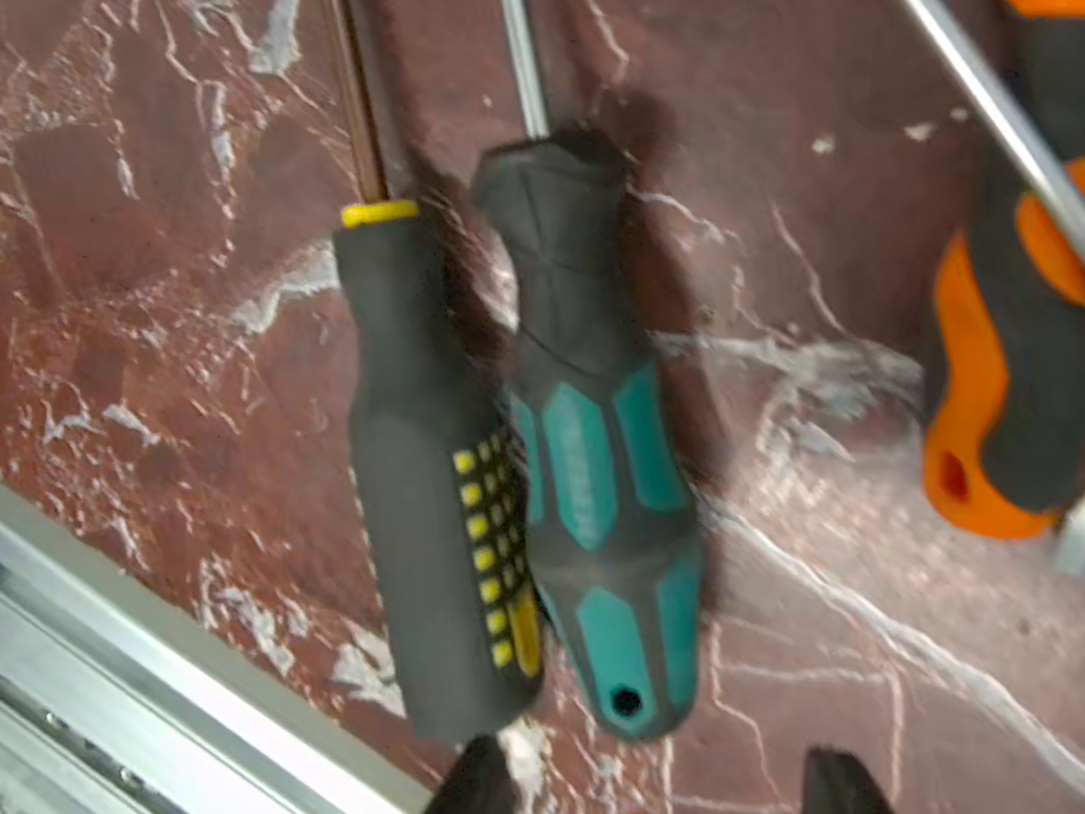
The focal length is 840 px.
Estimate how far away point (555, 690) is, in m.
0.18
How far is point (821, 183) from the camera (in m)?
0.14
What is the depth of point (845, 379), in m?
0.15
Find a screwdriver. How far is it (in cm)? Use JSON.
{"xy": [613, 518], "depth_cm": 13.7}
